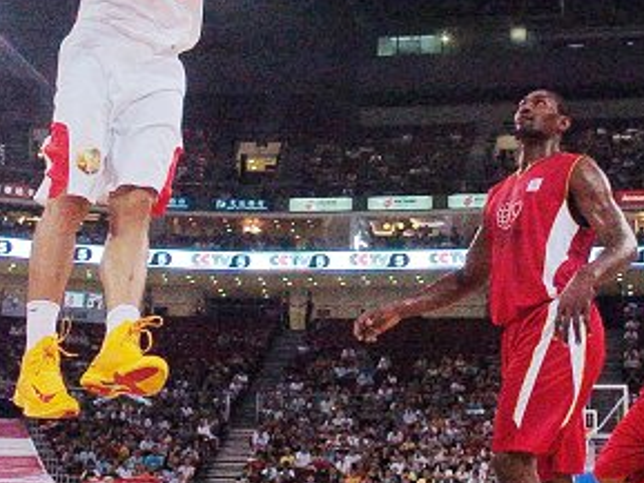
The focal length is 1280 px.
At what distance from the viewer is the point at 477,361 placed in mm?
31075

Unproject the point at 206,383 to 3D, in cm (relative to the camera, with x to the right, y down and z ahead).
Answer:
(-279, 340, 3122)

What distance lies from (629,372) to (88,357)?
1251cm

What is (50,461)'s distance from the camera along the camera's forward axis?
28350mm

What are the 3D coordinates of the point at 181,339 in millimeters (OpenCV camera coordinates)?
(-3656, 2525, 33700)

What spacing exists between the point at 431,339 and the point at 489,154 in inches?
224

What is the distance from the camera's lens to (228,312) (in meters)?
36.2

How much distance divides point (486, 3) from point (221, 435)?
42.8 feet

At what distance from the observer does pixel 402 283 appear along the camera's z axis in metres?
35.3

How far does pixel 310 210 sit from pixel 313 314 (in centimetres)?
355

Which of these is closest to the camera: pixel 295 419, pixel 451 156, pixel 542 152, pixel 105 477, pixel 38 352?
pixel 38 352

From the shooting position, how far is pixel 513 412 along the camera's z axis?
471 centimetres

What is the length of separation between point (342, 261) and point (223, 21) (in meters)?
7.32

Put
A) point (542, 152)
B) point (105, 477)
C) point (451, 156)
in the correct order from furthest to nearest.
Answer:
point (451, 156) → point (105, 477) → point (542, 152)

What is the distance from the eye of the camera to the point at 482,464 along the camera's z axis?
2423cm

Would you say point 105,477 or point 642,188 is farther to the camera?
point 642,188

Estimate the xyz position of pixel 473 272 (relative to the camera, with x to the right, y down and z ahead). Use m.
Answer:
(0.61, 0.12, 5.24)

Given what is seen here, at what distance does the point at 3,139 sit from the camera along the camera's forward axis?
3524cm

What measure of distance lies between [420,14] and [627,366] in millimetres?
11100

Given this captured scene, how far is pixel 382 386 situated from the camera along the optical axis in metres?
30.9

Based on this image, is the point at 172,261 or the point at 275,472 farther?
the point at 172,261

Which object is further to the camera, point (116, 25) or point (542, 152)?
point (542, 152)

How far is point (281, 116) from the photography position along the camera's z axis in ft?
122
